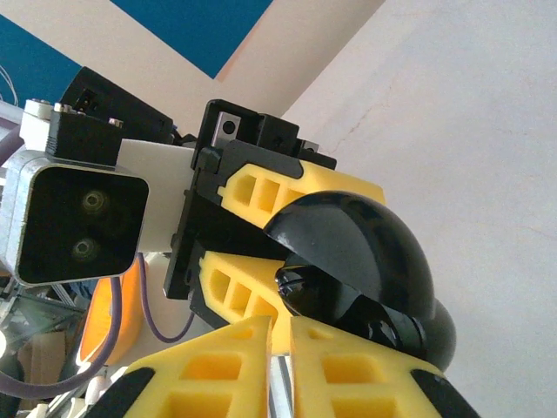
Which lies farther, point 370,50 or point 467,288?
point 370,50

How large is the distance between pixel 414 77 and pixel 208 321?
0.410 meters

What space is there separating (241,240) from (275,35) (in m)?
0.578

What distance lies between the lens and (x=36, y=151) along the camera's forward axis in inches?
4.59

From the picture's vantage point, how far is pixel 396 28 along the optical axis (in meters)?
0.500

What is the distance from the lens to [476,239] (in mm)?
280

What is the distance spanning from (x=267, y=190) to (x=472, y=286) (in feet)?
0.745

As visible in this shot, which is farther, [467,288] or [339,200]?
[467,288]

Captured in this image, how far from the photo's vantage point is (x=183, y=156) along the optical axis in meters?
0.156

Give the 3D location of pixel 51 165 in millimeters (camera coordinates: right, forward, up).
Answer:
(-69, 104, 13)

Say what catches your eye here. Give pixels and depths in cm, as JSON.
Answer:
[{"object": "glossy lid", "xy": [361, 239], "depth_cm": 6.7}, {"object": "bud", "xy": [305, 287], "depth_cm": 8.9}]

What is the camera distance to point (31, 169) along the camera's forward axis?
103mm

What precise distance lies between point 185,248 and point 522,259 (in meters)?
0.242

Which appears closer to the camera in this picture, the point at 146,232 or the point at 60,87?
the point at 146,232

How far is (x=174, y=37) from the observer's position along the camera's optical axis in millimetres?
594

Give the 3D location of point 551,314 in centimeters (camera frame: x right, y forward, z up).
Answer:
(18.1, 22.3, -7.0)

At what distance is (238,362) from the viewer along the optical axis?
0.224 feet

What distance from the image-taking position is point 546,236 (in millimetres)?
244
